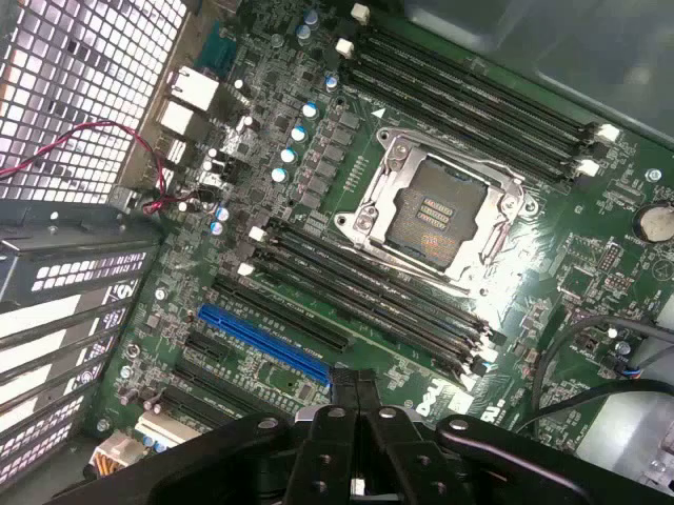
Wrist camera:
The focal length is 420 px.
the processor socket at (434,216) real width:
10.5 centimeters.
